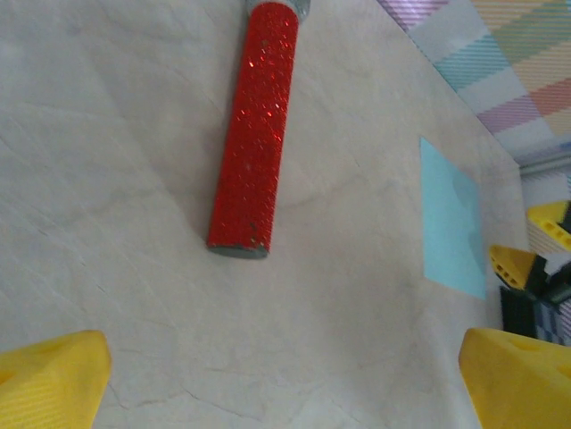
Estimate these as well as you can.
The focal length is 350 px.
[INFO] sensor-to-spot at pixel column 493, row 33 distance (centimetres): 52
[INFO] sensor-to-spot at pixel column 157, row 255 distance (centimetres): 20
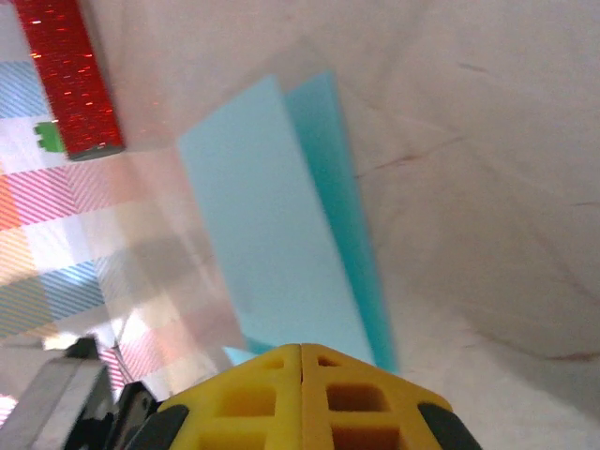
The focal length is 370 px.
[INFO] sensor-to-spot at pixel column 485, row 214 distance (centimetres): 8
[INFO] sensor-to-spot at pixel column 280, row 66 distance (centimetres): 12
